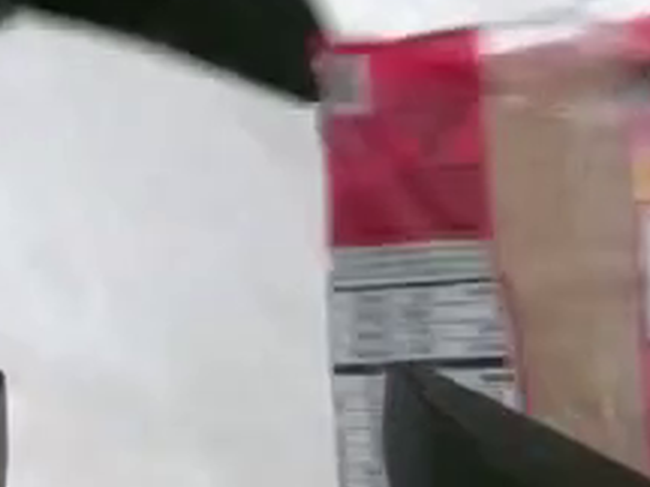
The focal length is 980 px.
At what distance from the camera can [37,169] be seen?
1.400 feet

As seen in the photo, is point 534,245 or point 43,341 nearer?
point 534,245

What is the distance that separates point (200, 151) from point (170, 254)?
0.142ft

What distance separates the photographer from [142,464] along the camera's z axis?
1.126 feet

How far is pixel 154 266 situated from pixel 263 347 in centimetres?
6.3

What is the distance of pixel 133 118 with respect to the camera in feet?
1.341

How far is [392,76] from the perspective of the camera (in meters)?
0.216

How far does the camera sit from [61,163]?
419 millimetres

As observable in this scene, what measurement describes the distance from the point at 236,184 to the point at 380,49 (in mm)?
161

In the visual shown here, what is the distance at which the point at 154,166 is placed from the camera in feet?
1.291

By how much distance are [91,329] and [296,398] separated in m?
0.098

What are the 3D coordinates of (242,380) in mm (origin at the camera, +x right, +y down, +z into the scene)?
(-30, 47, 337)

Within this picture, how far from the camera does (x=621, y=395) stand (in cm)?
22.0

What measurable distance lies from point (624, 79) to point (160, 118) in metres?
0.220

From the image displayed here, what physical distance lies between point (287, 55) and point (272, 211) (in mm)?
148

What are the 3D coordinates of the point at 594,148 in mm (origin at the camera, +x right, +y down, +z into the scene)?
(54, -20, 222)

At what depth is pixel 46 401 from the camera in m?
0.375

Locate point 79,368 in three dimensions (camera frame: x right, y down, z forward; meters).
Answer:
(-0.096, 0.049, 0.373)

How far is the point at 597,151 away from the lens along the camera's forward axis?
222 mm
